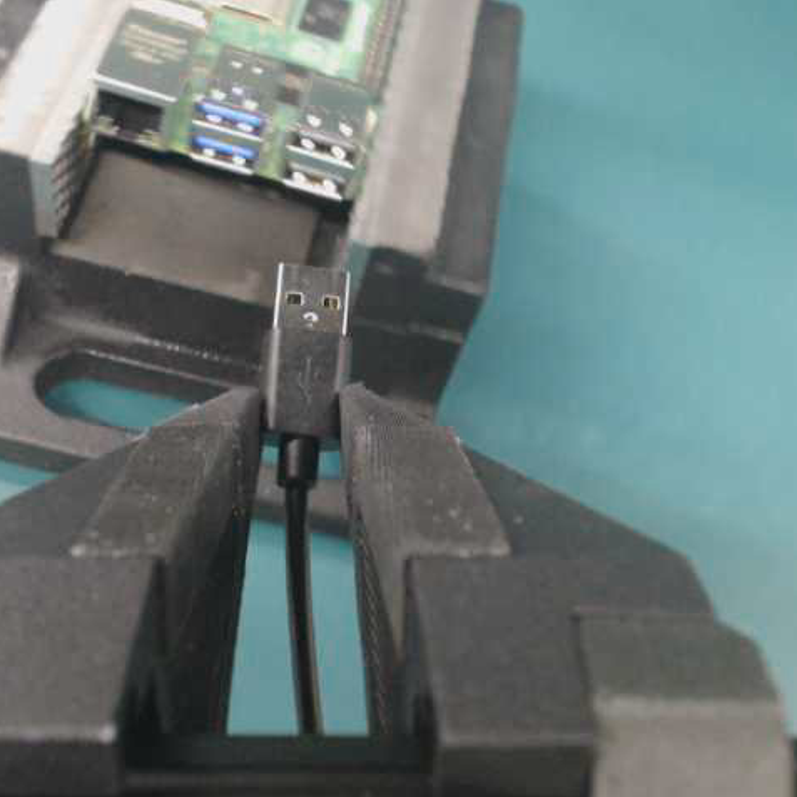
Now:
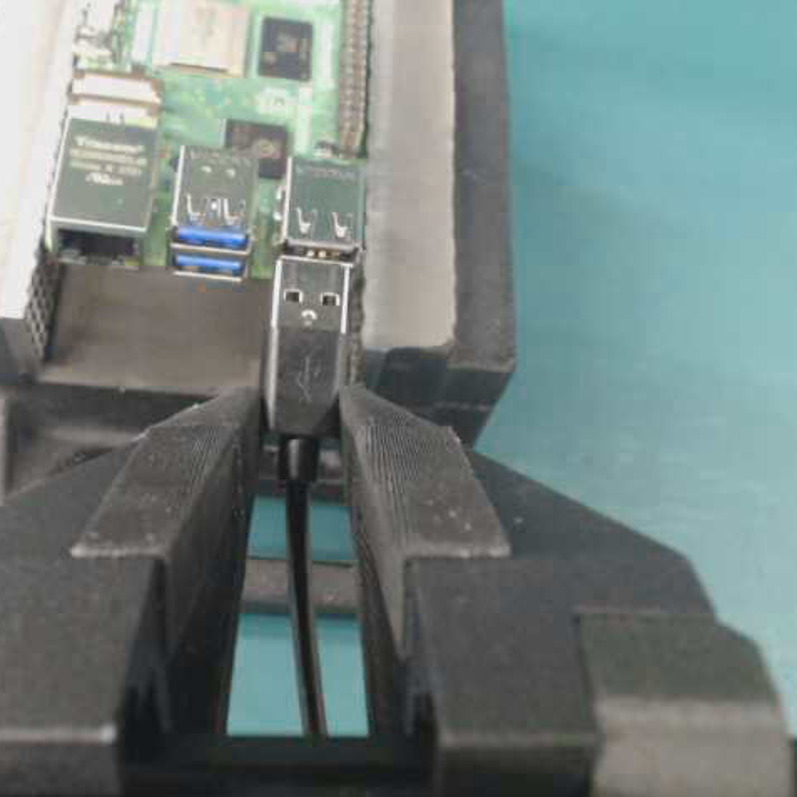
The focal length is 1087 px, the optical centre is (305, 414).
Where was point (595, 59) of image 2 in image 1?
[595, 122]
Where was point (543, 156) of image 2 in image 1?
[537, 190]
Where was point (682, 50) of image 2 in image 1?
[676, 127]
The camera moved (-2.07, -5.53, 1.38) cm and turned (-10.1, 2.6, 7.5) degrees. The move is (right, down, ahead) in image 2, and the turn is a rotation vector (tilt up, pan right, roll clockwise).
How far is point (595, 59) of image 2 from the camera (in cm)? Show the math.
Same point in image 1: (595, 122)
Lens distortion: small
Corrected for the turn = (595, 122) rotated by (10.1, -2.6, -7.5) degrees = (505, -126)
Shift in y = -126 - 59 = -185 px
Pixels from centre = -126 - 414 = -540 px
Depth = (focal length * move down - pixels from centre * move ahead) / shift = (1087 * (-5.53) - (-540) * 1.38) / (-185) = (-6011.11 - (-745.2)) / (-185) = -5265.91 / (-185) = 28.5 cm
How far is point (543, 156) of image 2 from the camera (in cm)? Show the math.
Same point in image 1: (537, 190)
Lens distortion: small
Corrected for the turn = (537, 190) rotated by (10.1, -2.6, -7.5) degrees = (452, -43)
Shift in y = -43 - 156 = -199 px
Pixels from centre = -43 - 414 = -457 px
Depth = (focal length * move down - pixels from centre * move ahead) / shift = (1087 * (-5.53) - (-457) * 1.38) / (-199) = (-6011.11 - (-630.66)) / (-199) = -5380.45 / (-199) = 27.0 cm
